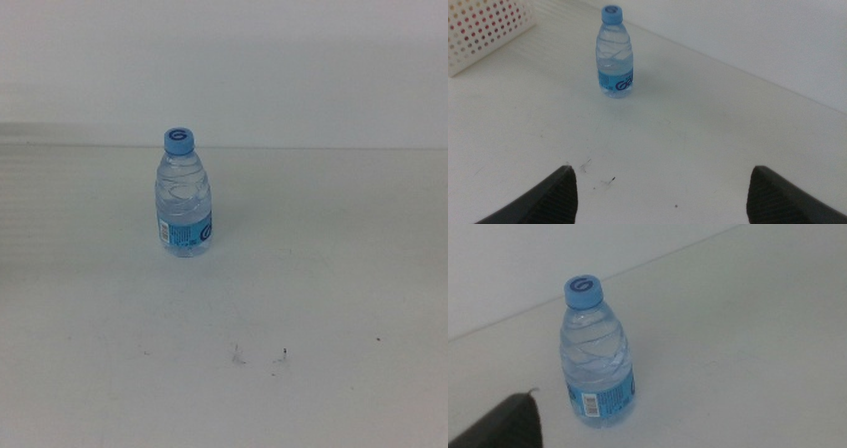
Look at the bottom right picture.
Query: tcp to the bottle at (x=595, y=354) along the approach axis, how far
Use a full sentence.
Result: The forward distance from the fingertips along the approach axis to the bottle at (x=595, y=354) is 32.7 cm.
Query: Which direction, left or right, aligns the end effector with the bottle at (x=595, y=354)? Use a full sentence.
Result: The side of the gripper that the bottle at (x=595, y=354) is on is the left.
